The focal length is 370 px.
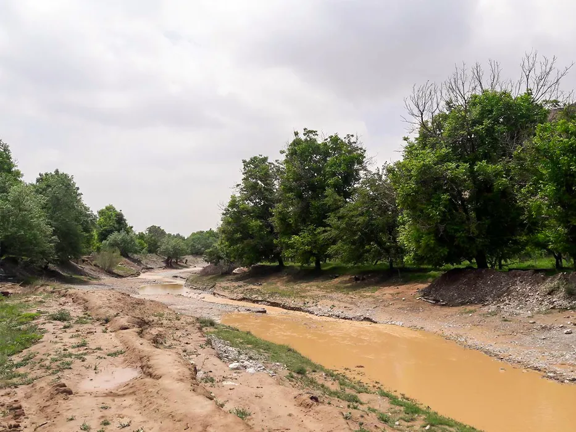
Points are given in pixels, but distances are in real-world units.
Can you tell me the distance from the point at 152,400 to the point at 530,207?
18.7m

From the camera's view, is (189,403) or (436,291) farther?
(436,291)

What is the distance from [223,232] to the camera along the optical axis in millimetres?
44156

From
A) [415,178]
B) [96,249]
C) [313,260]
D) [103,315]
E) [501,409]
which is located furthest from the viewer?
[96,249]

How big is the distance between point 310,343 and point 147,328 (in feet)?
22.1

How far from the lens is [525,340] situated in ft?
46.8

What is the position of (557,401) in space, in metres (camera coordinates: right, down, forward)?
(6.94, 4.77, 9.60)

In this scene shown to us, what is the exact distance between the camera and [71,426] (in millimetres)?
6211

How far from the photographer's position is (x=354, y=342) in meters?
16.2

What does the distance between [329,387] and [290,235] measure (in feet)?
97.0

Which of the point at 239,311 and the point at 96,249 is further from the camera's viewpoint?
the point at 96,249

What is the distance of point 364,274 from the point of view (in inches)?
1297

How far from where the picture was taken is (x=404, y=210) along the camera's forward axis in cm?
2323

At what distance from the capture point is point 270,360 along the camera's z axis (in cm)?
1140

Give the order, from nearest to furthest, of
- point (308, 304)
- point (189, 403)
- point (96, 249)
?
point (189, 403) → point (308, 304) → point (96, 249)

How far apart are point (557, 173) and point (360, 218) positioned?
1480 centimetres

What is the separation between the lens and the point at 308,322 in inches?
823

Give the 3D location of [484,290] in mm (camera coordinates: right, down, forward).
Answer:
(10444, 3957, 19859)

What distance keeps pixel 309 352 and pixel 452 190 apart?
43.4ft

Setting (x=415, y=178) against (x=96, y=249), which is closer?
(x=415, y=178)

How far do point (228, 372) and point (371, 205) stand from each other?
72.6 ft

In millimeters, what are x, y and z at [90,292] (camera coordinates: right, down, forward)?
(-11650, 4533, 22016)

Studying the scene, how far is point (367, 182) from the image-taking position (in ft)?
102
